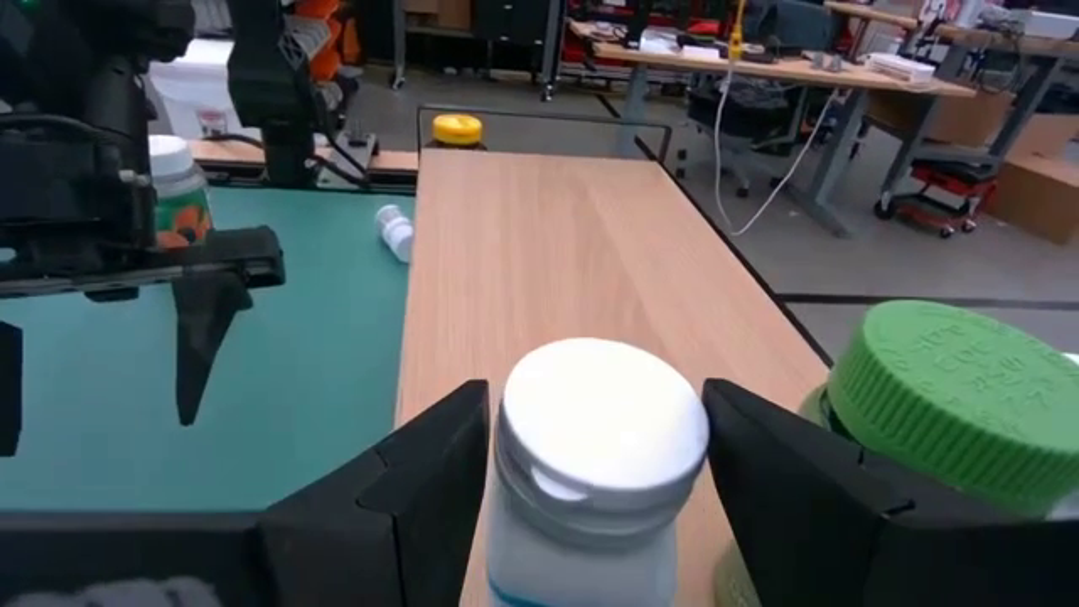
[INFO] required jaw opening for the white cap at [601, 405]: 3.6 cm
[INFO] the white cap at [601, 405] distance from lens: 9.6 cm
